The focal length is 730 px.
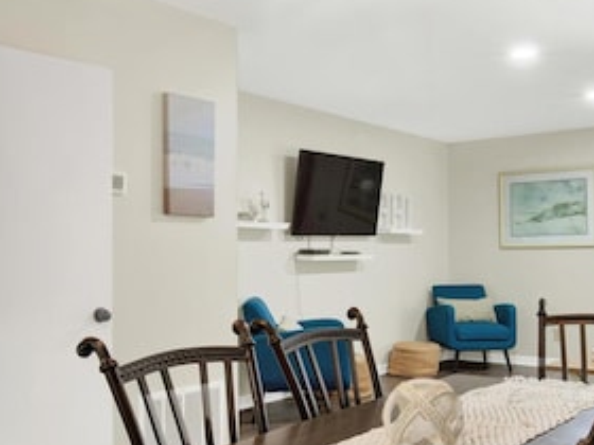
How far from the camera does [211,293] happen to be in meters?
3.77

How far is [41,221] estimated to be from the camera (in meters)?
3.05

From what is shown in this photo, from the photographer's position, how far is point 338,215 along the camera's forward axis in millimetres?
6268

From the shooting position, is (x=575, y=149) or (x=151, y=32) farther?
(x=575, y=149)

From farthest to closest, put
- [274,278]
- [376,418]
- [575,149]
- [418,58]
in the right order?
[575,149], [274,278], [418,58], [376,418]

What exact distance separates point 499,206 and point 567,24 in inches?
154

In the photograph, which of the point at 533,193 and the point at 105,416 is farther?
the point at 533,193

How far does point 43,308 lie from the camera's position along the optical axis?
3.03m

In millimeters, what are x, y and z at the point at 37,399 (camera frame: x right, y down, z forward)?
(-1038, 717, 2995)

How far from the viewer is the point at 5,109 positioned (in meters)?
2.98

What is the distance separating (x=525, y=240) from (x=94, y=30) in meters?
5.24

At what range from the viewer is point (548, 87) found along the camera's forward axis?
527 centimetres

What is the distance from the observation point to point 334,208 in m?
6.21

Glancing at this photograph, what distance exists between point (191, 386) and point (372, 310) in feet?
11.1

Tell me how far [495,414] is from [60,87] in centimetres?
221

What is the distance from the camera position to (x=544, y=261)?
719 cm

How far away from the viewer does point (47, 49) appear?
3188mm

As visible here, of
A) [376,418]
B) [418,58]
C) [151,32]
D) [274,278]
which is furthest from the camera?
[274,278]

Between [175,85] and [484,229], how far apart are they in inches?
190

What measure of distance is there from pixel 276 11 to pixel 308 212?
250cm

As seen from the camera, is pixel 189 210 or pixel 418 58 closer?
pixel 189 210

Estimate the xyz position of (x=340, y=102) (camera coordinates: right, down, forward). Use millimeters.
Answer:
(366, -970, 5948)

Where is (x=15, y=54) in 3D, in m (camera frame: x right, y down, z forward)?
(-1.10, -0.66, 3.01)
